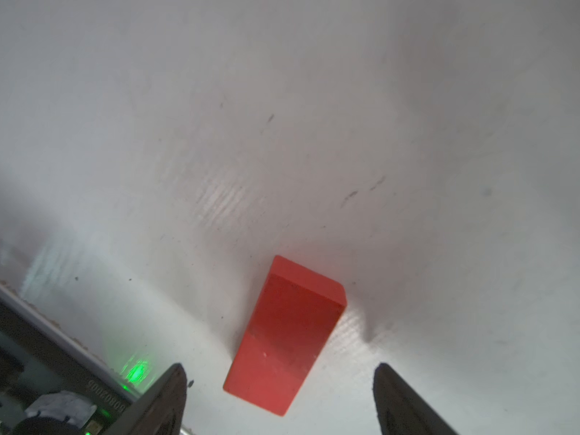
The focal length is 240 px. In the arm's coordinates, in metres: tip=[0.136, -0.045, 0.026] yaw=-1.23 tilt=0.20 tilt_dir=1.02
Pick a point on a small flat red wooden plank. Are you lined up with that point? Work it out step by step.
Small flat red wooden plank: at (286, 331)
Where the gripper would land: (267, 359)
Gap right in the picture ≈ 0.007 m
Gap up in the picture ≈ 0.014 m
Picture right, in the arm's axes = (cos(yaw), sin(yaw)) = (cos(-1.23), sin(-1.23)) = (0.334, -0.942)
Picture up, in the arm's axes = (-sin(yaw), cos(yaw)) = (0.942, 0.334)
Move = gap right × picture right + gap up × picture up = 0.007 × (0.334, -0.942) + 0.014 × (0.942, 0.334) = (0.016, -0.002) m
Goal = tip + move = (0.136, -0.045) + (0.016, -0.002) = (0.152, -0.047) m
Distance to move = √(0.016² + (-0.002)²) = 0.016 m
Lined up (within 0.02 m)? 0.016 < 0.02, so yes
